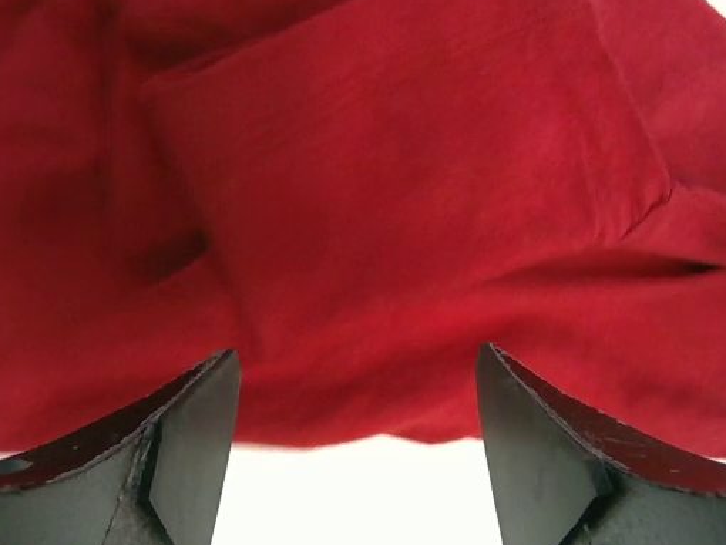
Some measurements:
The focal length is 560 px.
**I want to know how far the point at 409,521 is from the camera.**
It's about 24.7 centimeters away.

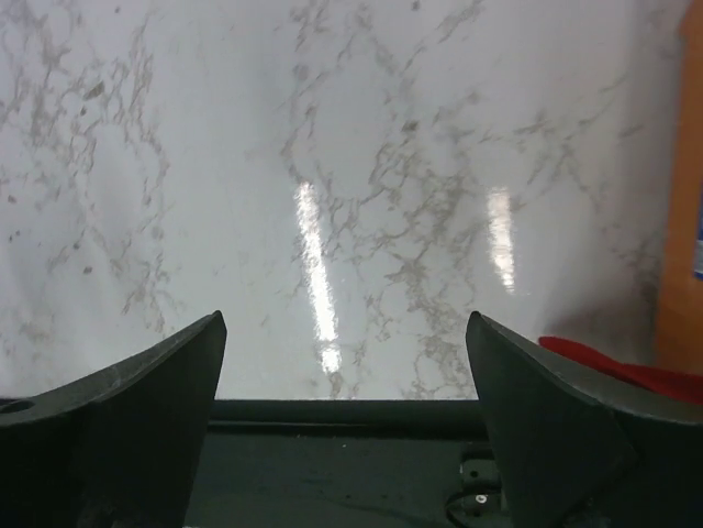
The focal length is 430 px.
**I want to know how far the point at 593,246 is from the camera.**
It's about 31.6 centimeters away.

